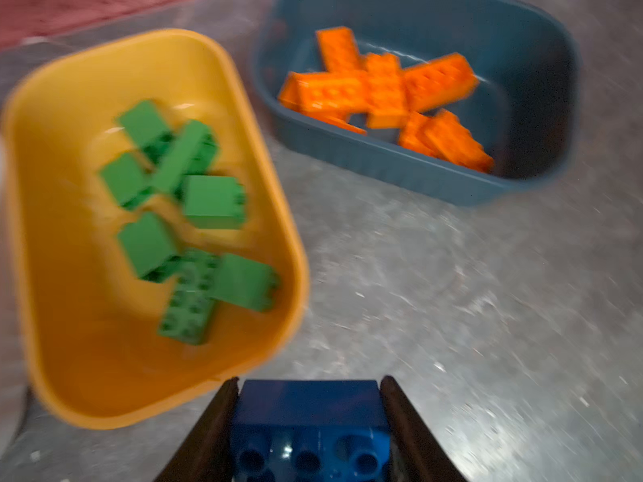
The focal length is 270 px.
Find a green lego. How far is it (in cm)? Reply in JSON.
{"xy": [215, 196], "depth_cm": 21.2}
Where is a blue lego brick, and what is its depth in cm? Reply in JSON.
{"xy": [311, 430], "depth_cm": 6.7}
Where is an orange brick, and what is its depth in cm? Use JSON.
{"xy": [443, 81], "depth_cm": 25.6}
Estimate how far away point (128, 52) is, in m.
0.212
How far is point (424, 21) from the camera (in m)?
0.256
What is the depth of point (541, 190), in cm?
25.6
